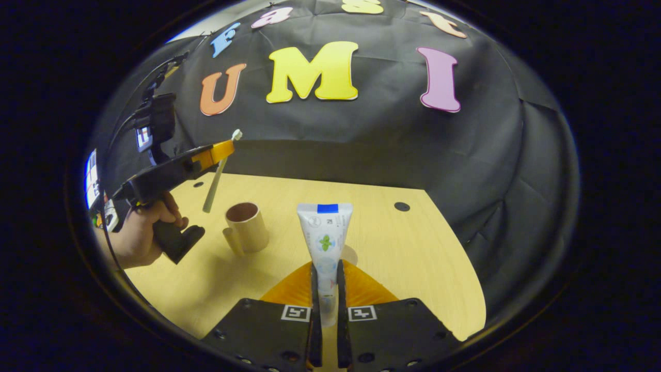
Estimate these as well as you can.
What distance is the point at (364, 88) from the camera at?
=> roughly 45.1 cm
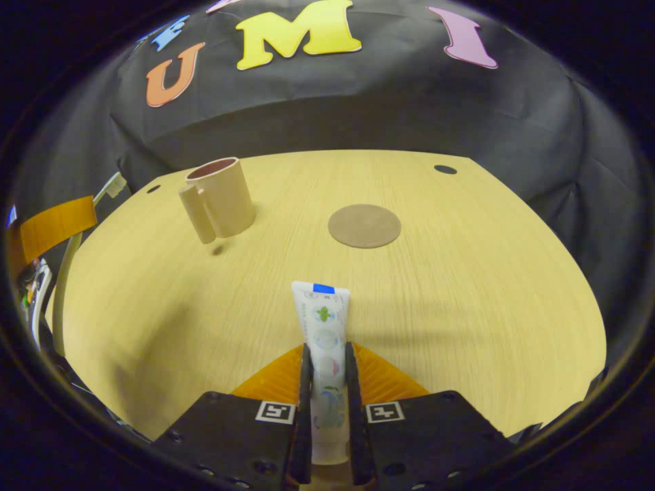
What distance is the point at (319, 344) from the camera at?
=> roughly 13.1 cm
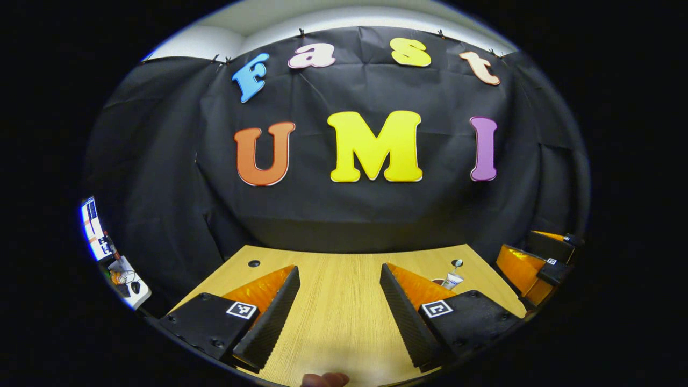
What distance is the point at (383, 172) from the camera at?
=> roughly 34.8 cm
